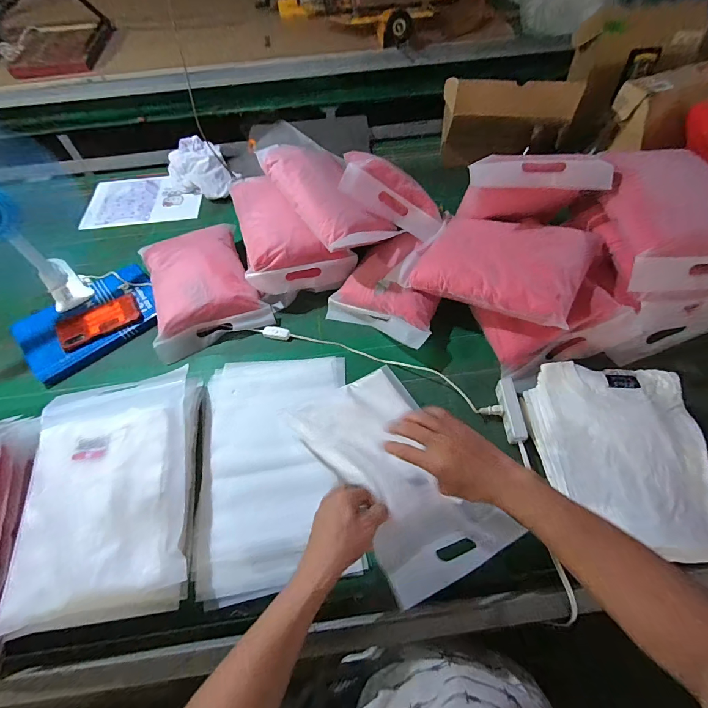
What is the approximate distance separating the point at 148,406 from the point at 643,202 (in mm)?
920

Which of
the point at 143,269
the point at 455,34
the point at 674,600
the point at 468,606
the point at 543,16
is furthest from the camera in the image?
the point at 455,34

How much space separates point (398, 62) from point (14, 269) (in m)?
1.567

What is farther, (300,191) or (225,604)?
(300,191)

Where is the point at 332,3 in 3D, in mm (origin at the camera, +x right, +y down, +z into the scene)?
(-100, -1658, 1698)

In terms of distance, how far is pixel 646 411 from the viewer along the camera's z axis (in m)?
0.558

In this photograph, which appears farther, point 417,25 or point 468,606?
point 417,25

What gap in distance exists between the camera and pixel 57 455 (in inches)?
22.55

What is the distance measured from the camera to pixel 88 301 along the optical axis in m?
0.817

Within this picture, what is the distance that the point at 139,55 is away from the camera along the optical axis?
1614 mm

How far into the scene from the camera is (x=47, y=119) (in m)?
1.613

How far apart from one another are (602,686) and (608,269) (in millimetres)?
684

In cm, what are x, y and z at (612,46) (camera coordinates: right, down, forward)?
(75.0, -89.4, 104.1)

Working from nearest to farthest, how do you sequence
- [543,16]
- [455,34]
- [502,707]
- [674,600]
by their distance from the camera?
[674,600], [502,707], [543,16], [455,34]

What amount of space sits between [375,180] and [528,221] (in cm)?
33.3

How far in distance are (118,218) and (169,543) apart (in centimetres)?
93.6

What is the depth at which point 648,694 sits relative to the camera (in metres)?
0.520

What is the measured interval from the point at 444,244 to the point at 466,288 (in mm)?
109

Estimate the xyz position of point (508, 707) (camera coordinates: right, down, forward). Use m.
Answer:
(0.162, 0.369, 0.375)

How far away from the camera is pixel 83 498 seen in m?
0.535

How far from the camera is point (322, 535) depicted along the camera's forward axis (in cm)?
40.9

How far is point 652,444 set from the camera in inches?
20.90

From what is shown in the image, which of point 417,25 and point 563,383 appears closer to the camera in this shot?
point 563,383
